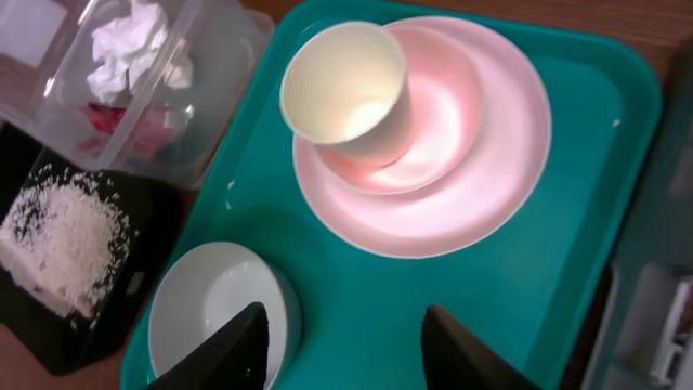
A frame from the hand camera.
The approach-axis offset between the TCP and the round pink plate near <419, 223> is 150 mm.
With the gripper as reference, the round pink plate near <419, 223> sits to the right.
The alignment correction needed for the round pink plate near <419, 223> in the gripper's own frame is 54 mm to the right and 54 mm down.
